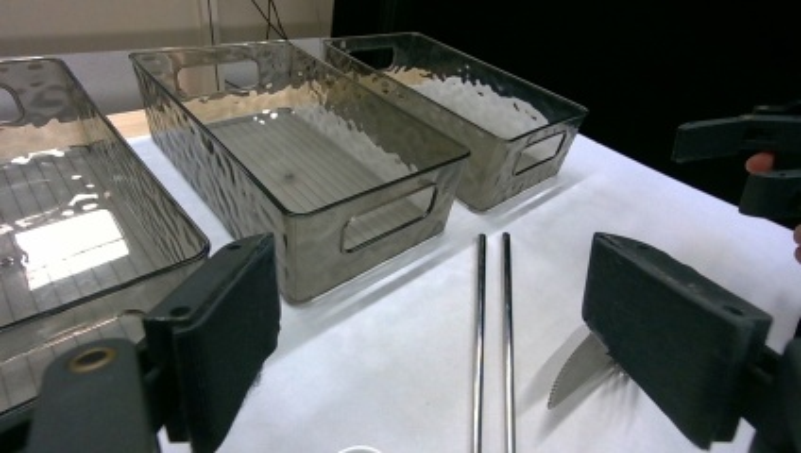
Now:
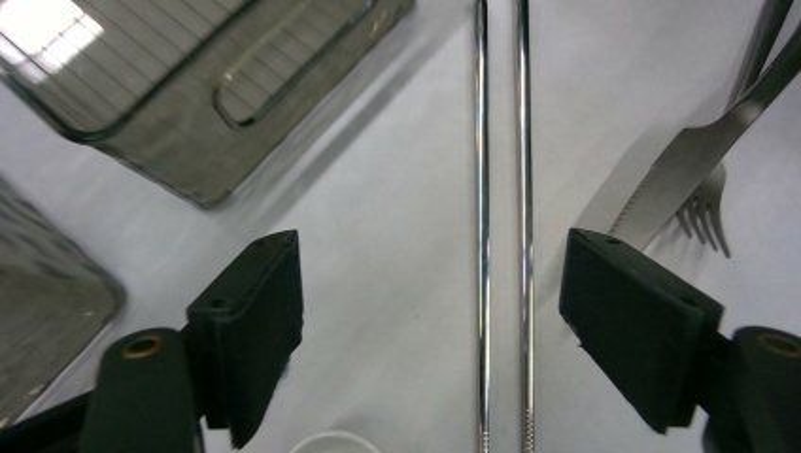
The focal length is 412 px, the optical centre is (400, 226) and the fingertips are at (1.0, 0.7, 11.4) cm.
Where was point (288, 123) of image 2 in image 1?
[362, 266]
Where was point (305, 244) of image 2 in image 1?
[353, 339]
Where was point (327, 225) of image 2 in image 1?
[372, 332]
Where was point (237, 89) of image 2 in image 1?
[354, 228]
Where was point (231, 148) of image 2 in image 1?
[332, 263]
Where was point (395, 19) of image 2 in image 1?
[431, 234]
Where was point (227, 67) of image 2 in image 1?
[356, 214]
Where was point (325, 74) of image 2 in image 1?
[391, 247]
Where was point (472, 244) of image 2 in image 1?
[472, 364]
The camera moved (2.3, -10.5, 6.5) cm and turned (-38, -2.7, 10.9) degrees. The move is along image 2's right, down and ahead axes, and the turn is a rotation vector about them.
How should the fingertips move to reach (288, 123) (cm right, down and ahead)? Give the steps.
In image 1: (362, 266)
Lens distortion: small
Without the rotation = (362, 266) rotated by (38, 2.7, -10.9) degrees = (357, -27)
Shift in y = -27 - 123 = -150 px
Pixels from centre = -27 - 226 = -253 px
Depth = (focal length * move down - pixels from centre * move ahead) / shift = (412 * (-10.5) - (-253) * 6.5) / (-150) = (-4326 - (-1644.5)) / (-150) = -2681.5 / (-150) = 17.9 cm
Right of the camera = (x - centre x) * depth / focal length = (288 - 400) * 17.9 / 412 = -4.9 cm
Down from the camera = (y - centre y) * depth / focal length = (123 - 226) * 17.9 / 412 = -4.5 cm
Offset = (right, down, depth) - fingertips = (-4.9, -4.5, 17.9) - (1.0, 0.7, 11.4) = (-5.9, -5.2, 6.5) cm
Between the fingers? no
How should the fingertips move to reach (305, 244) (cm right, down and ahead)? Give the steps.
In image 1: (353, 339)
Lens distortion: small
Without the rotation = (353, 339) rotated by (38, 2.7, -10.9) degrees = (367, 61)
Shift in y = 61 - 244 = -183 px
Pixels from centre = 61 - 226 = -165 px
Depth = (focal length * move down - pixels from centre * move ahead) / shift = (412 * (-10.5) - (-165) * 6.5) / (-183) = (-4326 - (-1072.5)) / (-183) = -3253.5 / (-183) = 17.8 cm
Right of the camera = (x - centre x) * depth / focal length = (305 - 400) * 17.8 / 412 = -4.1 cm
Down from the camera = (y - centre y) * depth / focal length = (244 - 226) * 17.8 / 412 = 0.8 cm
Offset = (right, down, depth) - fingertips = (-4.1, 0.8, 17.8) - (1.0, 0.7, 11.4) = (-5.1, 0.1, 6.4) cm
Between the fingers? no
